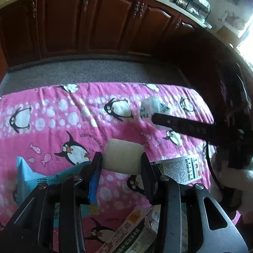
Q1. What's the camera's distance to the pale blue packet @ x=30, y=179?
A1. 9.7 cm

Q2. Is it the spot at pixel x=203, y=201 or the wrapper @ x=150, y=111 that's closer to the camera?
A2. The spot at pixel x=203, y=201

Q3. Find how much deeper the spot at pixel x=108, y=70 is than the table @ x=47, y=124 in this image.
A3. 86.4 cm

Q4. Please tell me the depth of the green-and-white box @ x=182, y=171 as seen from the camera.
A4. 17.7 cm

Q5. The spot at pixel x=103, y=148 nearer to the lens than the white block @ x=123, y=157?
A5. No

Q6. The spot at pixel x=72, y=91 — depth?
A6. 21.1 cm

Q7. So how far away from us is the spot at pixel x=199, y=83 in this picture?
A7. 116.3 cm

